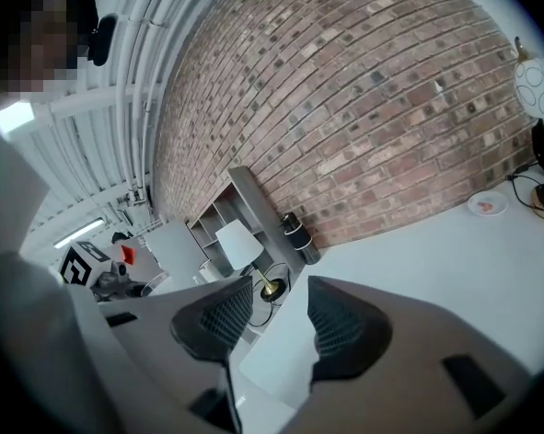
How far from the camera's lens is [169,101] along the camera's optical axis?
0.872m

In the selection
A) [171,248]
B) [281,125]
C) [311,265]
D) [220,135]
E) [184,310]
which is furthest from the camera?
[171,248]

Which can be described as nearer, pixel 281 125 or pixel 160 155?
pixel 281 125

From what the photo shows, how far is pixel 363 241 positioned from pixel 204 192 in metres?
1.138

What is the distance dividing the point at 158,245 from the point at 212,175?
1066mm

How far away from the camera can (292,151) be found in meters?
0.541

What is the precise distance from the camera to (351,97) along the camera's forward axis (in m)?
0.330

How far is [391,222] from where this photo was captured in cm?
43.8

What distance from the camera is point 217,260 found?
1.263m

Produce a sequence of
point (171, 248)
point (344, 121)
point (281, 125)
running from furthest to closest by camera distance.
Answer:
point (171, 248)
point (281, 125)
point (344, 121)

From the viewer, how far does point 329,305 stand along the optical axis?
74 mm

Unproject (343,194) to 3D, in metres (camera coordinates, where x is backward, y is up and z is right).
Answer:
(-0.506, 0.087, 0.282)

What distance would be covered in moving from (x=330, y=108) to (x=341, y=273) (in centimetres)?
59.1

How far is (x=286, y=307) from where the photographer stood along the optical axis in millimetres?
457

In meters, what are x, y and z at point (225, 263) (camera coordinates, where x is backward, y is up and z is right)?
(-1.310, -0.456, -0.450)

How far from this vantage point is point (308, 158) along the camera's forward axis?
0.518m

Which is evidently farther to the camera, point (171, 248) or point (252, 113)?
point (171, 248)

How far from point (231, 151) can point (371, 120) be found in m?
0.681

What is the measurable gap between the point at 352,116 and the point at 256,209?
1.782 feet

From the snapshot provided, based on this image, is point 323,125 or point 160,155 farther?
point 160,155

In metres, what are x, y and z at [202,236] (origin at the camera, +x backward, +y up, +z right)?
(-1.239, -0.188, -0.645)

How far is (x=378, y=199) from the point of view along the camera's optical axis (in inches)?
17.13

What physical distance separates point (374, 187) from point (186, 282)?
1.819m
